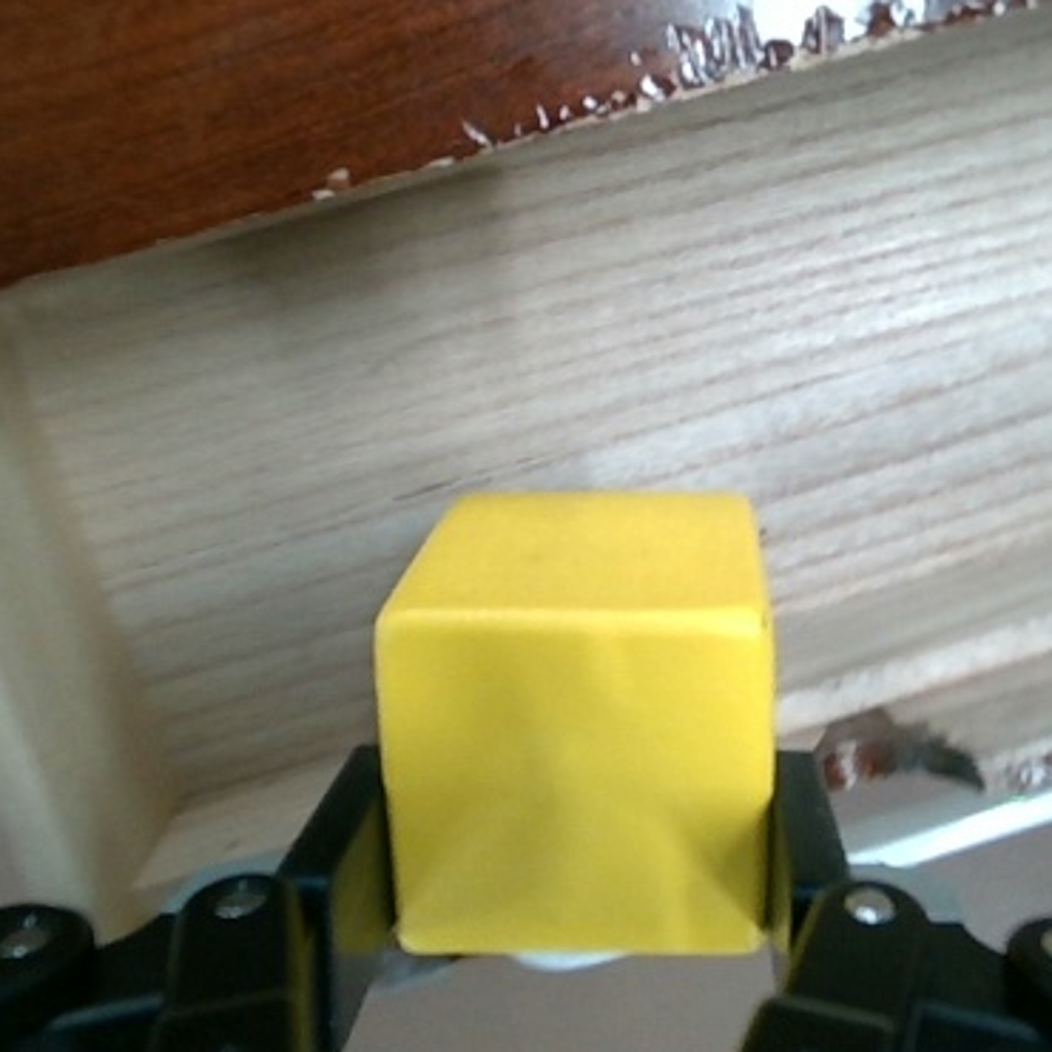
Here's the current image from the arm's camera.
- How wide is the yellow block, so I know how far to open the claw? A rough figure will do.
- I'd estimate 0.05 metres.
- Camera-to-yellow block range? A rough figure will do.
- Approximately 0.14 metres.
